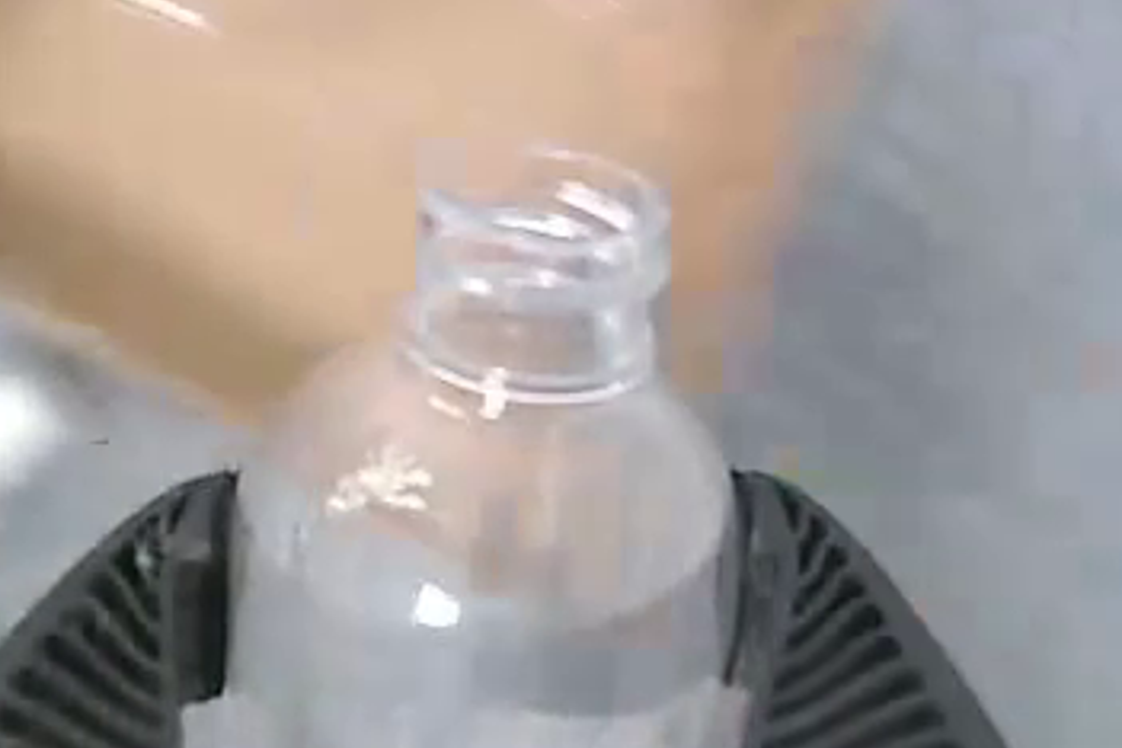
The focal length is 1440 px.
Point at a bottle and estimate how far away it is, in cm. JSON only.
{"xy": [413, 730], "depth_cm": 11.5}
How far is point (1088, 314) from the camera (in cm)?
32.6
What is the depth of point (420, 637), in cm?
11.2
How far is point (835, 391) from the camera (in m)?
0.313
